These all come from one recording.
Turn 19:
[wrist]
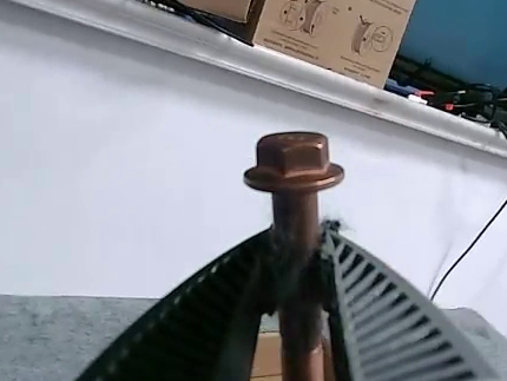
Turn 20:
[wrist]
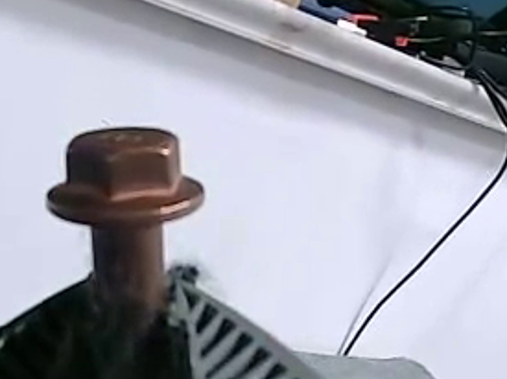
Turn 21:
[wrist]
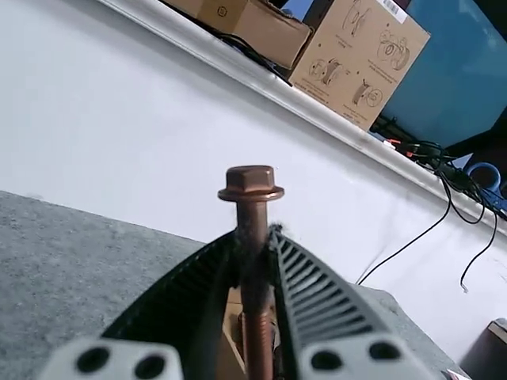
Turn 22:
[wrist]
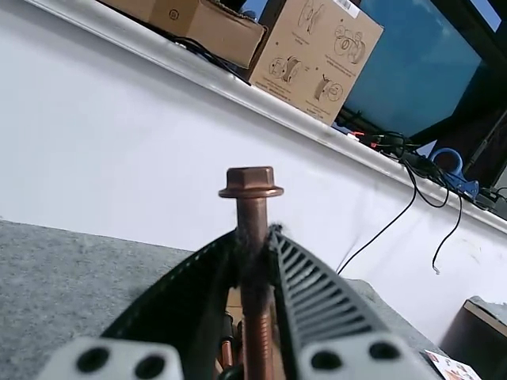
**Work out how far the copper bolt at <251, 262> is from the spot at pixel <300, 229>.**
552 mm or so.

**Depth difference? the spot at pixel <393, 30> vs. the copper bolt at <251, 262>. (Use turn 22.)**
Estimated 726 mm.

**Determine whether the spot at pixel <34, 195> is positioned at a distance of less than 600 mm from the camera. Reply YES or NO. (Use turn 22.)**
YES

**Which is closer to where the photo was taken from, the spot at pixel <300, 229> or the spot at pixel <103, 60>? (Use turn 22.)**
The spot at pixel <103, 60> is nearer the lens.

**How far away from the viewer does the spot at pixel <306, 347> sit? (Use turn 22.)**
The camera is 81 mm from the spot at pixel <306, 347>.

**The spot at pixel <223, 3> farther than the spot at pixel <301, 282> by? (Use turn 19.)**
The spot at pixel <223, 3> is 308 mm farther back.

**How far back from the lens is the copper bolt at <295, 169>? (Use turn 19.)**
About 116 mm from the camera.

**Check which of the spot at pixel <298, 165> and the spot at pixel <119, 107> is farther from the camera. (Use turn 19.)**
It would be the spot at pixel <119, 107>.

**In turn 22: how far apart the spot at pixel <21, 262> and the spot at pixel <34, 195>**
I get 95 mm.

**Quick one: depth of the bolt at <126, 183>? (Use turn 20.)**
About 118 mm from the camera.

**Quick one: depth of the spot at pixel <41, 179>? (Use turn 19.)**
460 mm.

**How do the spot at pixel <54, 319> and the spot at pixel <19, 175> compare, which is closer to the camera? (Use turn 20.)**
It looks like the spot at pixel <54, 319> is nearer.

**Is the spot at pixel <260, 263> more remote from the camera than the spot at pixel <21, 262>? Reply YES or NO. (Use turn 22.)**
NO

